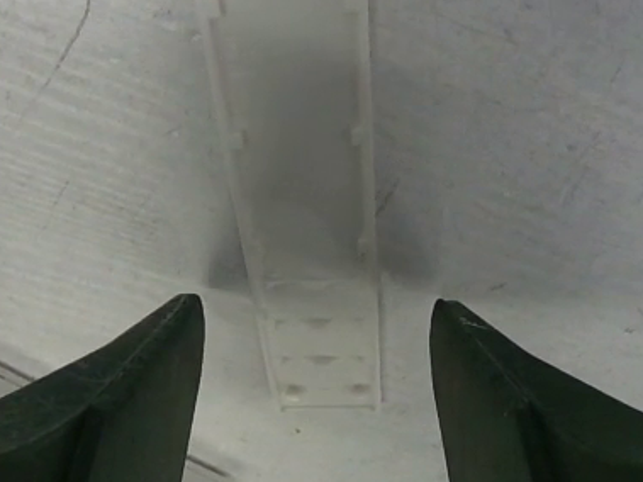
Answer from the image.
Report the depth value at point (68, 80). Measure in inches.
4.9
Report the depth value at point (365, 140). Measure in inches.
5.1
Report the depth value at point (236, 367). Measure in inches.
7.0
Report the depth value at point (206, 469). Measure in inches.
8.3
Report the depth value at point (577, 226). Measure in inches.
5.6
